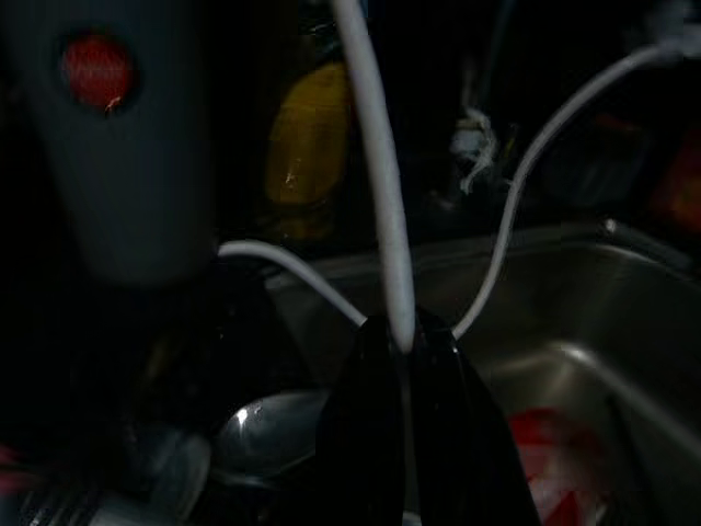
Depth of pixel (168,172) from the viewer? 30.3 centimetres.
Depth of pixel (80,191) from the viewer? 29.4 centimetres.
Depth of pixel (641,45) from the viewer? 44.1 centimetres.
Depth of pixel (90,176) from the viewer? 28.7 centimetres.
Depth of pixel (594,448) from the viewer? 47.7 centimetres.
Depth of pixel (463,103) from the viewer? 49.3 centimetres.
